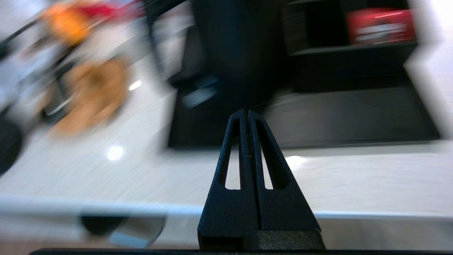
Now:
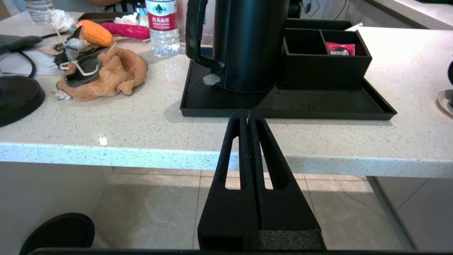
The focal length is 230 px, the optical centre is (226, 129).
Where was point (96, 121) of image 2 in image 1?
[79, 167]
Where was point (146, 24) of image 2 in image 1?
out of view
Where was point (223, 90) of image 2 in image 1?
[216, 105]
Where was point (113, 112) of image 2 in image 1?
[95, 153]
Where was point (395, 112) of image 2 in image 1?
[442, 135]
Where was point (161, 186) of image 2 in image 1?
hidden
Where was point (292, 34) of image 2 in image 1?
[306, 9]
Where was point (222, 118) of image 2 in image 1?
[214, 152]
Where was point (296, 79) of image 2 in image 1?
[310, 77]
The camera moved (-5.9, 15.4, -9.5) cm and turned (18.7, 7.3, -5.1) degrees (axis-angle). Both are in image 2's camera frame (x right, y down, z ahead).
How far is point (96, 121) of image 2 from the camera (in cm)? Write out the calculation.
In image 1: (79, 167)
Lens distortion: small
Corrected for the turn = (79, 167) rotated by (-18.7, -7.3, 5.1) degrees = (5, 242)
Shift in y = 242 - 121 = 121 px
Pixels from centre = 242 - 129 = 113 px
Depth = (focal length × move down - pixels from centre × move ahead) / shift = (230 × 15.4 - 113 × (-9.5)) / 121 = (3542 - (-1073.5)) / 121 = 4615.5 / 121 = 38.1 cm
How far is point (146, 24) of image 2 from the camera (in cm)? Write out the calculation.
In image 1: out of view, so can't triangulate
Depth ≈ 67.7 cm
